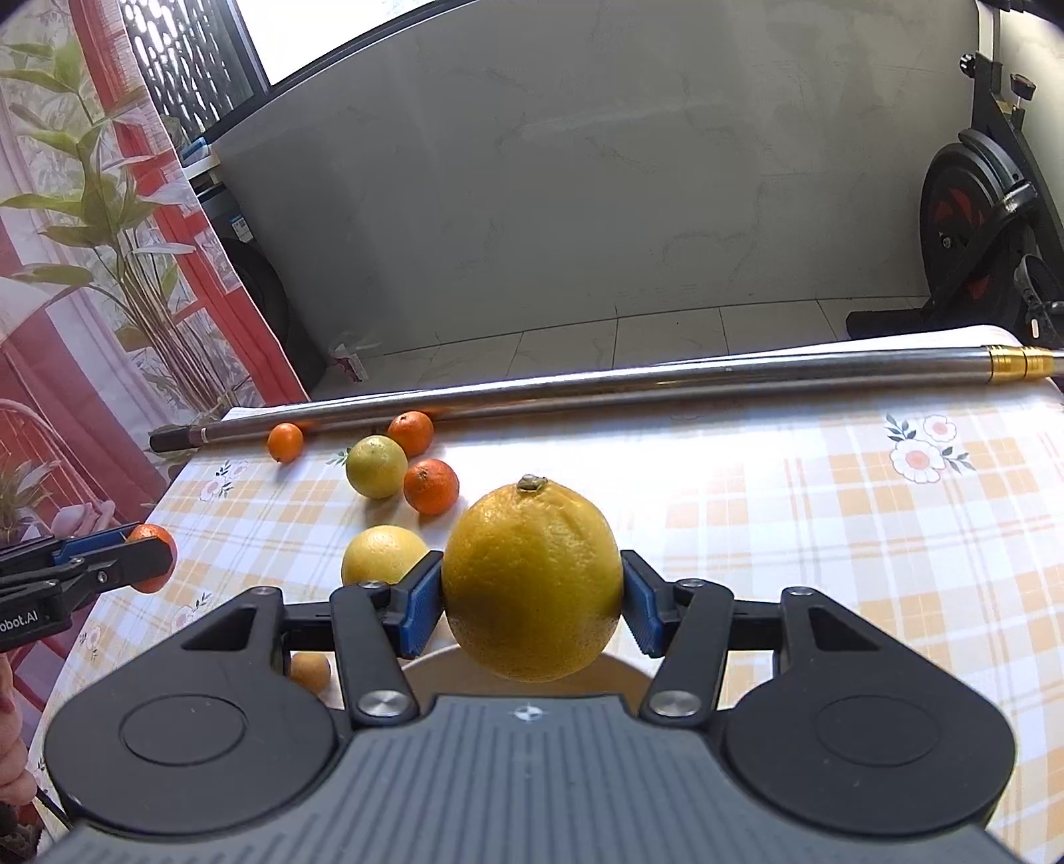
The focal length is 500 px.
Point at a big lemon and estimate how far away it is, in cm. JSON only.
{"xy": [533, 583], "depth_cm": 10.8}
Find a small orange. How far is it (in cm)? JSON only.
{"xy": [430, 484], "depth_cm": 32.6}
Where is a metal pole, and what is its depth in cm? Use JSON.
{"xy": [910, 367], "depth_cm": 27.7}
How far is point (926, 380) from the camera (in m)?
0.273
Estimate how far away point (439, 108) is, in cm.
107.7
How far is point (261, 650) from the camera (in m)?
0.065
